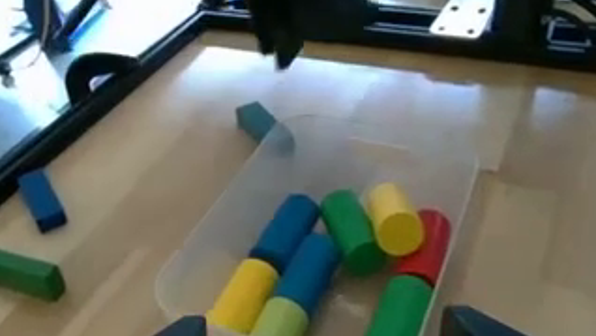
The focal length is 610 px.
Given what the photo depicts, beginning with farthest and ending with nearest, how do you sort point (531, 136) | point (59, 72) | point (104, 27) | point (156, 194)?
point (104, 27) > point (59, 72) > point (531, 136) > point (156, 194)

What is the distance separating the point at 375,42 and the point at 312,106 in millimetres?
141

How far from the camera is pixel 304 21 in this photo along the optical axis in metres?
0.432

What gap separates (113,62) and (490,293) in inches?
18.16

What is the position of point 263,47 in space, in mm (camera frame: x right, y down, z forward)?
(-29, -96, 502)

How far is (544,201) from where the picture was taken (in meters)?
0.480

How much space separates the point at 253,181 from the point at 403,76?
0.264 metres

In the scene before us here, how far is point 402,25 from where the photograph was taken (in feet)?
2.375

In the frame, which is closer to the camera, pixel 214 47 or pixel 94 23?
pixel 214 47

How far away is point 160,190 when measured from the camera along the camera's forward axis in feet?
1.695

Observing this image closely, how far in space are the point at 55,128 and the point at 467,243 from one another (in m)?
0.392

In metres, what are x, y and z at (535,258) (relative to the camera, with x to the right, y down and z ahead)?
(0.164, 0.063, 0.432)

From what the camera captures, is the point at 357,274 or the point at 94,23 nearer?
the point at 357,274

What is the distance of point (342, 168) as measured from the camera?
524 mm

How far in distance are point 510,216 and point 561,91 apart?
202mm

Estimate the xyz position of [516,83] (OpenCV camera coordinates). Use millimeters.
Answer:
(213, -81, 626)

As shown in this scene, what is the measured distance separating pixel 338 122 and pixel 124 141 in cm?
20.6

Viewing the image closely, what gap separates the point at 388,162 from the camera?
0.529 metres

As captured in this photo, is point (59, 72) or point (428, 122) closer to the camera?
point (428, 122)

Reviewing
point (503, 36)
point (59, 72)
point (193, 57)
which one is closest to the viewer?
point (503, 36)

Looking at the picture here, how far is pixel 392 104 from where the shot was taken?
0.611m

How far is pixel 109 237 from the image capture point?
1.540 ft

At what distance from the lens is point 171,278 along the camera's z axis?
333mm
